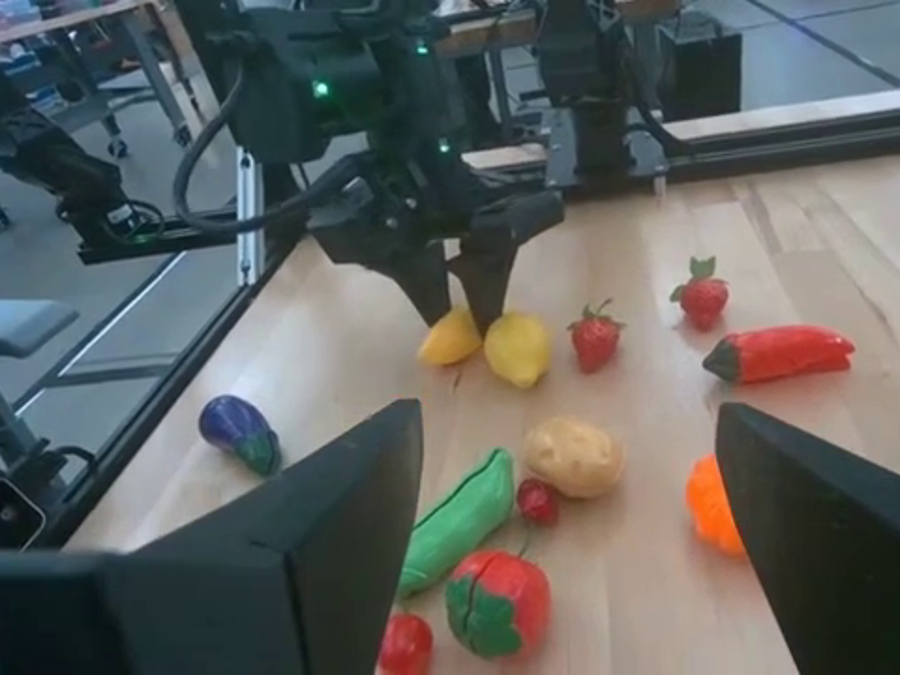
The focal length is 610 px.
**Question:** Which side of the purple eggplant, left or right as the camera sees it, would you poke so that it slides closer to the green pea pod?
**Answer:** Left

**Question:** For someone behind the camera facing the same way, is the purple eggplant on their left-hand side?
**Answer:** Yes

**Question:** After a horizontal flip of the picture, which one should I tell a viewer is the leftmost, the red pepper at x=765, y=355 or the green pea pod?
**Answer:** The red pepper

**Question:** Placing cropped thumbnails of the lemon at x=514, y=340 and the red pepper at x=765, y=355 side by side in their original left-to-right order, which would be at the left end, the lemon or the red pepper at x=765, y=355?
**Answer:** The lemon

